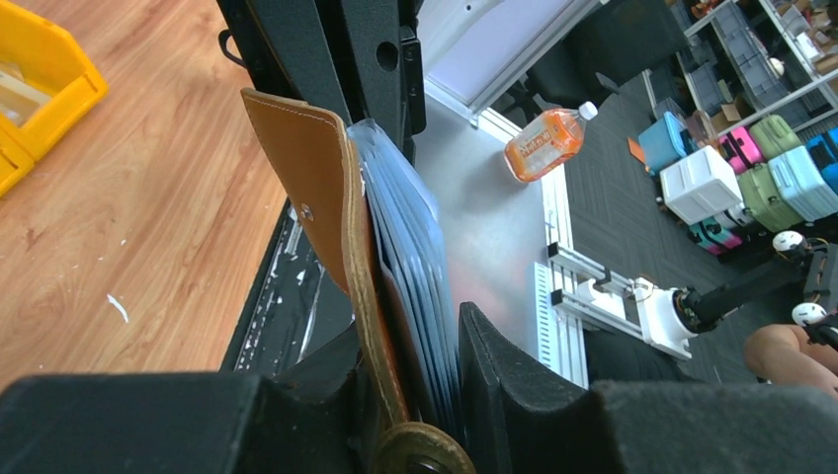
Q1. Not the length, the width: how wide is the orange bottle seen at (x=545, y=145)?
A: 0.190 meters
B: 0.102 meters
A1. B

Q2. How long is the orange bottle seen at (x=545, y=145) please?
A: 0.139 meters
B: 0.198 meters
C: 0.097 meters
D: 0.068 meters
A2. B

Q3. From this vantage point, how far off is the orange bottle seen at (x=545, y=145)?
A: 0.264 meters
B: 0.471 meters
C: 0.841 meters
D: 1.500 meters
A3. C

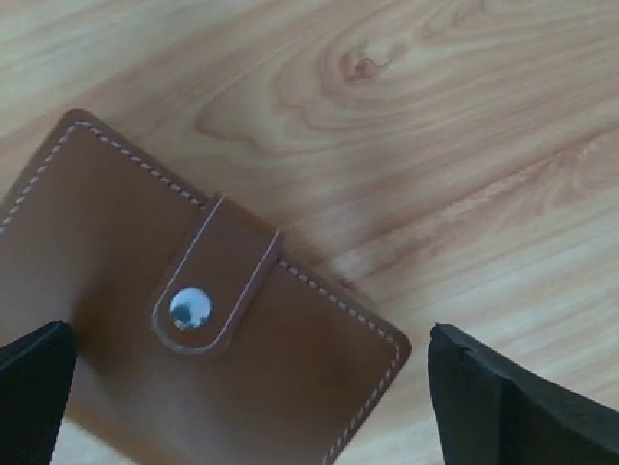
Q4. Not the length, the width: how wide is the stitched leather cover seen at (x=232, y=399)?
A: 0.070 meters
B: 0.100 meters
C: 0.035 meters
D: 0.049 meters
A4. A

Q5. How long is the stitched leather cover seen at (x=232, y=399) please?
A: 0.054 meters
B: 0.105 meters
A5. B

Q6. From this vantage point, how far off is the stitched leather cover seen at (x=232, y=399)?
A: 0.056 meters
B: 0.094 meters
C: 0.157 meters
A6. C

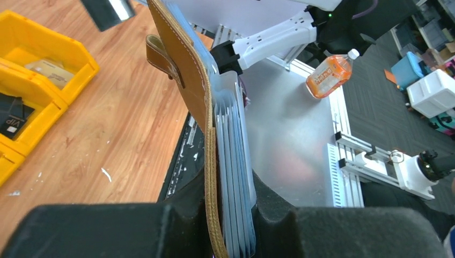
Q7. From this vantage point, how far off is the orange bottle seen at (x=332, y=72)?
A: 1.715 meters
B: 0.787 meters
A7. B

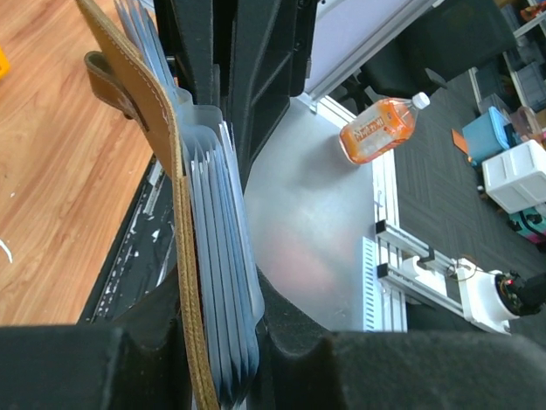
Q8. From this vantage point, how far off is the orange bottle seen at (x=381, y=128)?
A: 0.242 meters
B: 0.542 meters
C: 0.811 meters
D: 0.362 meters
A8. C

